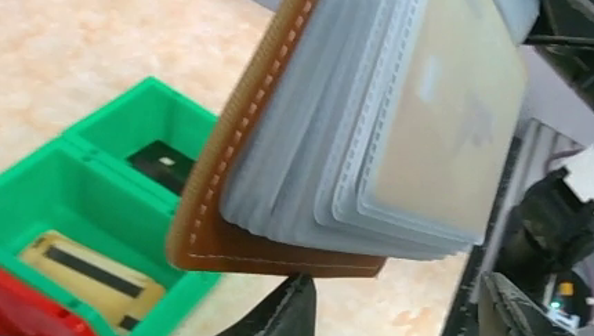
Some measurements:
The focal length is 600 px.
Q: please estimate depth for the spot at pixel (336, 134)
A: ~117 millimetres
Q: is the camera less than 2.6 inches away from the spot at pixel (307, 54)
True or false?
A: False
